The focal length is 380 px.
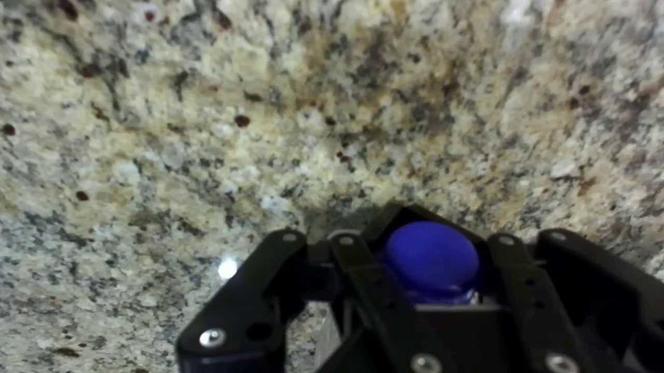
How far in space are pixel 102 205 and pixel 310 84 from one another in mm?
101

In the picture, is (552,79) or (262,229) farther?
(262,229)

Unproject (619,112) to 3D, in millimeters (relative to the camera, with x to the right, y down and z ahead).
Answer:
(110, -29, 146)

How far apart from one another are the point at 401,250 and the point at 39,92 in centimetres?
13.1

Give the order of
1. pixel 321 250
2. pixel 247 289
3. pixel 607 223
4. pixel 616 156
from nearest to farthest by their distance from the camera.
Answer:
pixel 247 289, pixel 321 250, pixel 616 156, pixel 607 223

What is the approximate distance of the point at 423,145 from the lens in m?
0.150

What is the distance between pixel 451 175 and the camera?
15.9 centimetres

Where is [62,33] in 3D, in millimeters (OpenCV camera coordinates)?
(-83, -47, 117)

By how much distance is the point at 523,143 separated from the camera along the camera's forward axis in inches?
5.98

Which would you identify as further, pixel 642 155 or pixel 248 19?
pixel 642 155

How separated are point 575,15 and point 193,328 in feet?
0.478

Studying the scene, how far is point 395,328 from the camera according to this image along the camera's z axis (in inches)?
3.08

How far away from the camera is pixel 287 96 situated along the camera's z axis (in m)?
0.134

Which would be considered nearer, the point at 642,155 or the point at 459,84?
the point at 459,84

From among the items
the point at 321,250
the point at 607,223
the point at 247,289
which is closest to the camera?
the point at 247,289

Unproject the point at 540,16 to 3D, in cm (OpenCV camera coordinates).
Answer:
(6.7, -5.5, 12.3)

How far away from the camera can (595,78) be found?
0.137 metres

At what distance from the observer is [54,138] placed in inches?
5.42

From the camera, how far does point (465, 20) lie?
122 mm

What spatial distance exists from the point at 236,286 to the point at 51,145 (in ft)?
0.312

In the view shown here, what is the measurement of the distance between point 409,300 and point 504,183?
3.82 inches

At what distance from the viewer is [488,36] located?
0.126m

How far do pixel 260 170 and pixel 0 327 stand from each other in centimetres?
17.3
